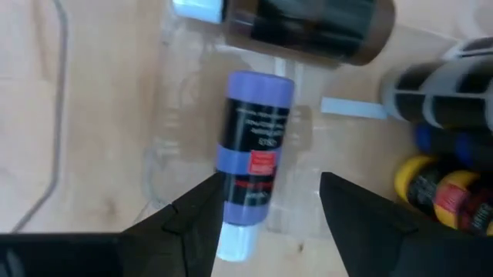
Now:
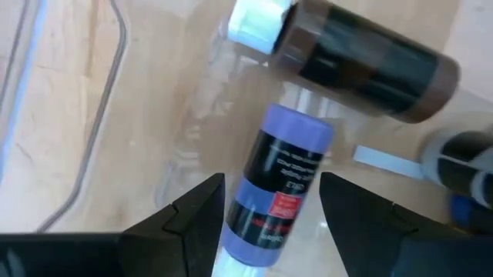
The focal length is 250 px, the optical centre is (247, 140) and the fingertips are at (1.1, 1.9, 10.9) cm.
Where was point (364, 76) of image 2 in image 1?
[310, 27]
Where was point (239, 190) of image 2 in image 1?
[218, 158]
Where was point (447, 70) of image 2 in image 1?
[383, 7]
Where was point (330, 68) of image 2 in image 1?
[278, 25]
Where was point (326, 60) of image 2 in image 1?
[272, 18]
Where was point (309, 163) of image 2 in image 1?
[276, 118]
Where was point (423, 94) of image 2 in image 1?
[366, 34]
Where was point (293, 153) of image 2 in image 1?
[259, 111]
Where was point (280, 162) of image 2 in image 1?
[249, 123]
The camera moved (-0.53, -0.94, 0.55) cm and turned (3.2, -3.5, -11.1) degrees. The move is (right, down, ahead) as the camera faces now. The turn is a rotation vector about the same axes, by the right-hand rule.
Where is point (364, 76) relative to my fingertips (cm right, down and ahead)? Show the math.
Match in image 1: (310, 27)
Lens distortion: small
Corrected for the turn = (310, 27) rotated by (-3.2, 3.5, 11.1) degrees = (344, 57)
Disparity in x = 344 - 364 = -20 px
Pixels from centre = 344 - 247 = 97 px
Depth = (focal length · move right - pixels from centre · move ahead) / disparity = (250 · (-0.53) - 97 · 0.55) / (-20) = (-132.5 - 53.35) / (-20) = -185.85 / (-20) = 9.3 cm
Right of the camera = (x - centre x) · depth / focal length = (364 - 247) · 9.3 / 250 = 4.4 cm
Down from the camera = (y - centre y) · depth / focal length = (76 - 140) · 9.3 / 250 = -2.4 cm
Offset = (right, down, depth) - fingertips = (4.4, -2.4, 9.3) - (1.1, 1.9, 10.9) = (3.3, -4.3, -1.6) cm
If I closed now, would that point be between the fingertips? no
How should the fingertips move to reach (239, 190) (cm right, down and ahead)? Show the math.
Match in image 1: (218, 158)
Lens distortion: small
Corrected for the turn = (218, 158) rotated by (-3.2, 3.5, 11.1) degrees = (229, 167)
Disparity in y = 167 - 190 = -23 px
Pixels from centre = 167 - 140 = 27 px
Depth = (focal length · move down - pixels from centre · move ahead) / disparity = (250 · (-0.94) - 27 · 0.55) / (-23) = (-235 - 14.85) / (-23) = -249.85 / (-23) = 10.9 cm
Right of the camera = (x - centre x) · depth / focal length = (239 - 247) · 10.9 / 250 = -0.3 cm
Down from the camera = (y - centre y) · depth / focal length = (190 - 140) · 10.9 / 250 = 2.2 cm
Offset = (right, down, depth) - fingertips = (-0.3, 2.2, 10.9) - (1.1, 1.9, 10.9) = (-1.4, 0.3, 0.0) cm
If I closed now, would that point be between the fingertips? yes
